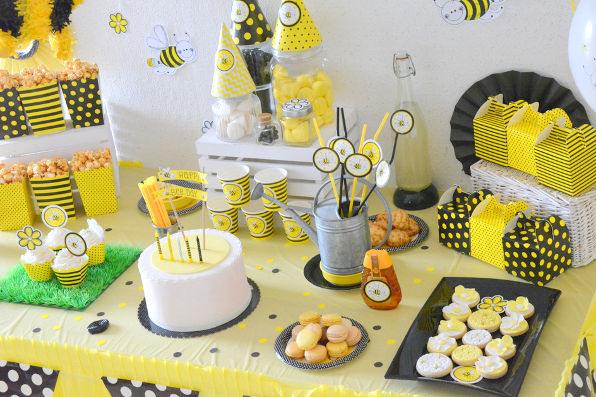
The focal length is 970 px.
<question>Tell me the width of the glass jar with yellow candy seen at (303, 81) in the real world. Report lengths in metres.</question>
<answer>0.16 m</answer>
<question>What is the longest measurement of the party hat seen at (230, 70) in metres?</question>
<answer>0.17 m</answer>
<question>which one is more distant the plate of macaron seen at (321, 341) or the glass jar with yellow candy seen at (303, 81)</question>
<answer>The glass jar with yellow candy</answer>
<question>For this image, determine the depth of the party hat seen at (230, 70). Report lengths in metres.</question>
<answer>2.23 m</answer>
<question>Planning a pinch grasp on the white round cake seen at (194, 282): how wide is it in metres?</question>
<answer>0.21 m</answer>
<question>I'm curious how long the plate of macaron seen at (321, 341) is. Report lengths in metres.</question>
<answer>0.18 m</answer>
